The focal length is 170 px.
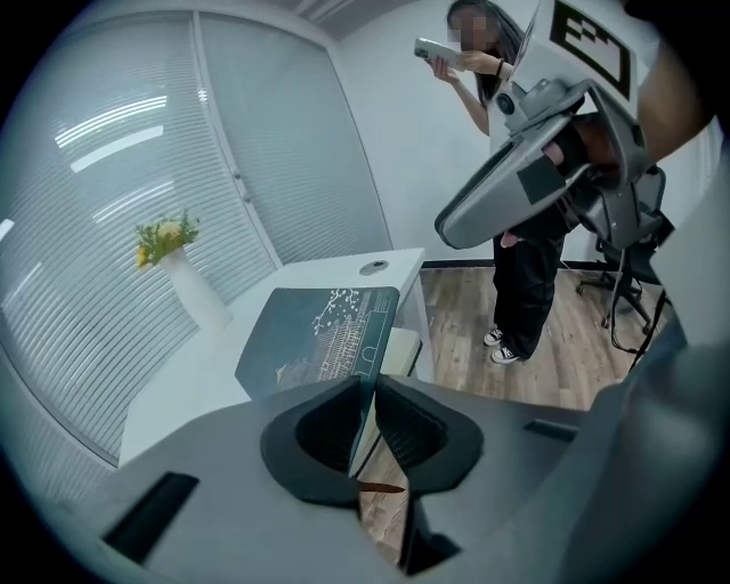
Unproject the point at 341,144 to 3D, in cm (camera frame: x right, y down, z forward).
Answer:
(-16.4, -99.8, 95.1)

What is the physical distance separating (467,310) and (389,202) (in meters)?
1.066

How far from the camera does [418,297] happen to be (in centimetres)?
41.3

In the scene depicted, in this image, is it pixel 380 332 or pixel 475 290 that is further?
pixel 475 290

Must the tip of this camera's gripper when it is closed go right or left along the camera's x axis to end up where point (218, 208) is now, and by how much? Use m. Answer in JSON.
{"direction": "left", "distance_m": 0.532}

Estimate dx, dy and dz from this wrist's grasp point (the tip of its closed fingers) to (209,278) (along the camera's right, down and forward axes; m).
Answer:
(-0.537, -0.095, 0.353)

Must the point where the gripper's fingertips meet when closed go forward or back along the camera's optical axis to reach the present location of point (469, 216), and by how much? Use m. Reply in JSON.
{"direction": "back", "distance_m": 0.028}

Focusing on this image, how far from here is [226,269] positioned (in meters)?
0.512

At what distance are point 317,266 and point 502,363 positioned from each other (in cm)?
99.4

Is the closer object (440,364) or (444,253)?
(440,364)

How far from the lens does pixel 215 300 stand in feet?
1.199

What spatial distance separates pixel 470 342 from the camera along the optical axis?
2.994 feet

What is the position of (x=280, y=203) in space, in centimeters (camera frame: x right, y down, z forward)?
(-38.2, -39.1, 67.1)

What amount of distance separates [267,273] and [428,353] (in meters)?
0.678

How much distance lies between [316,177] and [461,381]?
1317 millimetres

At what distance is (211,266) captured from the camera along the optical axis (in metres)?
0.469

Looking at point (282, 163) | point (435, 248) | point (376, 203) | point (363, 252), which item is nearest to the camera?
point (282, 163)

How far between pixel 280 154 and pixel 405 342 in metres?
0.946

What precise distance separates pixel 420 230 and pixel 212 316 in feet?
4.930

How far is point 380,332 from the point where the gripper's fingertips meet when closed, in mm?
26

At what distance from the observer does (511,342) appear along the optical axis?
0.720 m

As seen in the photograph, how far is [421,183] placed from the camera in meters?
1.194

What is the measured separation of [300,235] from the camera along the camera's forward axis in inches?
30.48

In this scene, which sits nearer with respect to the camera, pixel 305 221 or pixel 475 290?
pixel 305 221

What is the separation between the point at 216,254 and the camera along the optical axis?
478mm

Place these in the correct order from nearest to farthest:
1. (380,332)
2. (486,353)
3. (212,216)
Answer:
(380,332)
(212,216)
(486,353)

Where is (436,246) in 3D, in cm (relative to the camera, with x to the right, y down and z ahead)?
(63.7, -40.2, 146.7)
